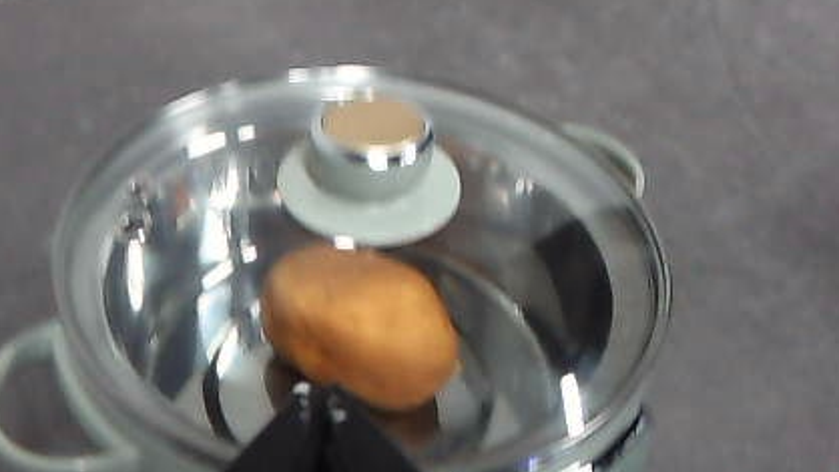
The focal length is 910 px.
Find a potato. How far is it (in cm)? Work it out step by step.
Location: (356, 320)
Edge pixels: (265, 283), (455, 363)
Span in pixels = sqrt((455 - 265)**2 + (363 - 283)**2) = 206 px
Physical span ~ 9.6 cm
Depth = focal length * physical span / span in pixels = 910 * 9.6 / 206 = 42.4 cm
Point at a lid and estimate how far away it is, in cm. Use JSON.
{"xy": [530, 236], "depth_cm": 41.5}
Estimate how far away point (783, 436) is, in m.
0.465
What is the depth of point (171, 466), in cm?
30.1
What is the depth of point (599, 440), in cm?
30.8
